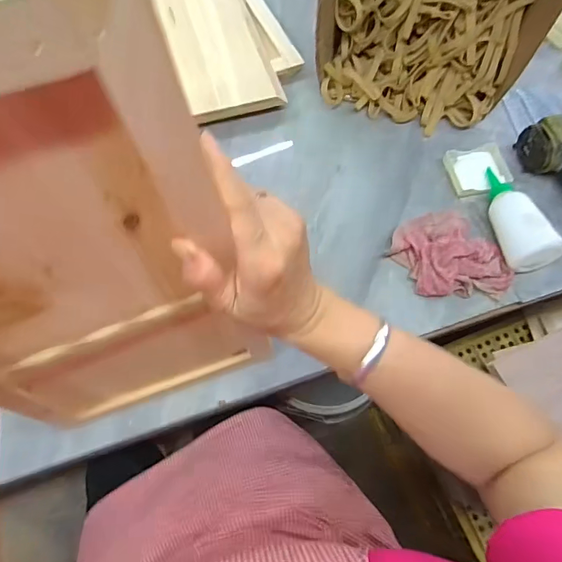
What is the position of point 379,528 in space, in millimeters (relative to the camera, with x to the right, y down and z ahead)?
(118, 298, 500)

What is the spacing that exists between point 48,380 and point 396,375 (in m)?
0.305

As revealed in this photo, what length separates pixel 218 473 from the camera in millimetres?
544

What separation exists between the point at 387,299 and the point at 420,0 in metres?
0.404

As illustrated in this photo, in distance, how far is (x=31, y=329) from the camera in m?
0.286

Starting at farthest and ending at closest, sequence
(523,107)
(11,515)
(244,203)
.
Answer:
(11,515) → (523,107) → (244,203)

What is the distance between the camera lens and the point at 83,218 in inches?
8.68

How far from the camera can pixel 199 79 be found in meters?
0.663

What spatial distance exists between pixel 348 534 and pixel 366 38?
68.6 centimetres

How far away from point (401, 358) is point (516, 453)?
100mm

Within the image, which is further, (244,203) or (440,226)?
(440,226)

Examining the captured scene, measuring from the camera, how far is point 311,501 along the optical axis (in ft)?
1.645

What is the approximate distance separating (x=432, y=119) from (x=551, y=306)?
51.4cm

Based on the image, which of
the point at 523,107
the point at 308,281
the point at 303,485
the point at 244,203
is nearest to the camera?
the point at 244,203

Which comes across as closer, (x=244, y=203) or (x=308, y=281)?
(x=244, y=203)

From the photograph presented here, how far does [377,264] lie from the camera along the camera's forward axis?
56.2cm

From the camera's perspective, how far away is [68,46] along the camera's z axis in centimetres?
13.7

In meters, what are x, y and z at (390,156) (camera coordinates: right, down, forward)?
(0.163, -0.184, 0.634)

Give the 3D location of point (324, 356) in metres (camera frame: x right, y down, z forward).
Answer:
(0.034, 0.059, 0.322)

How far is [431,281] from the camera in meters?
0.527

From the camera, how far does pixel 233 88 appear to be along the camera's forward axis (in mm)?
655

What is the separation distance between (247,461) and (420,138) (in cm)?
53.1

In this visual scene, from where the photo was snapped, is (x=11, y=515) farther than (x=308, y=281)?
Yes
